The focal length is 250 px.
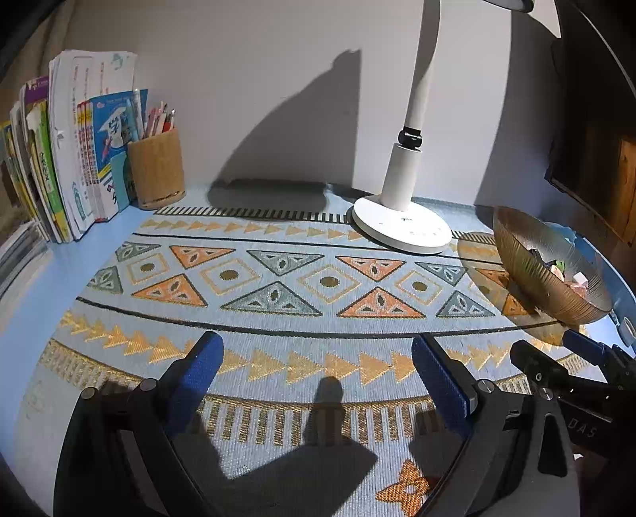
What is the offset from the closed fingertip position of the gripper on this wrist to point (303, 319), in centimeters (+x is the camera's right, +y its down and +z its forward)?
(-0.9, 1.0, 6.7)

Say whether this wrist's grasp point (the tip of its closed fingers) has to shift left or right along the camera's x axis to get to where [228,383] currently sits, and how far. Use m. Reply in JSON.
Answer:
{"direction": "left", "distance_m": 0.058}

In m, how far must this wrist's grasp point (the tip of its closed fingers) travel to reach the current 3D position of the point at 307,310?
0.076

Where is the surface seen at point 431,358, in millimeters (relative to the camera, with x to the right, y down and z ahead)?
(50, 40, 91)

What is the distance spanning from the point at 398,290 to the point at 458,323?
2.88 inches

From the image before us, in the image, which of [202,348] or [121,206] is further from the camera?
[121,206]

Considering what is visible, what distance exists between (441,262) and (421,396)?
19.3 cm

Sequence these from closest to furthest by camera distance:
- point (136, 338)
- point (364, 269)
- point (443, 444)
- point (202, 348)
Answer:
point (202, 348) → point (443, 444) → point (136, 338) → point (364, 269)

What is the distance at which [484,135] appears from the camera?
33.5cm

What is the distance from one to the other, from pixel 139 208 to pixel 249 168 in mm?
209

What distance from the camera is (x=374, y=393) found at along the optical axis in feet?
0.490

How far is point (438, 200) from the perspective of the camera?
0.426 metres

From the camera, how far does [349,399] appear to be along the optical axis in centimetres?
14.5

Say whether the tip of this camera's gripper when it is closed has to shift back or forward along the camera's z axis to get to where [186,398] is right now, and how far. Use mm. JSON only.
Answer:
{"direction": "back", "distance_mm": 60}

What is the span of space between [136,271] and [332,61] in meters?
0.401

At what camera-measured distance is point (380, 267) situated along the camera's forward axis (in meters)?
0.266

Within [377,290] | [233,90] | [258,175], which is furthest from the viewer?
[258,175]

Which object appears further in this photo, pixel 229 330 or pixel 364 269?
pixel 364 269

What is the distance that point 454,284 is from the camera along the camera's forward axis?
0.254m

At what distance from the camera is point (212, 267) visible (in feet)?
0.774

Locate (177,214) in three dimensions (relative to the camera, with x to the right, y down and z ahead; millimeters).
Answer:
(-206, -75, 318)

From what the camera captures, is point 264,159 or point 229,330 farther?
point 264,159

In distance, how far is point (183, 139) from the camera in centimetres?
35.2

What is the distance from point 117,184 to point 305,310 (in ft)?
1.244

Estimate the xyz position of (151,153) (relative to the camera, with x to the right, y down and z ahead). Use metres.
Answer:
(-0.245, -0.168, 0.278)

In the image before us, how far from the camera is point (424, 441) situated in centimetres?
11.8

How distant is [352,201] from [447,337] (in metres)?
0.282
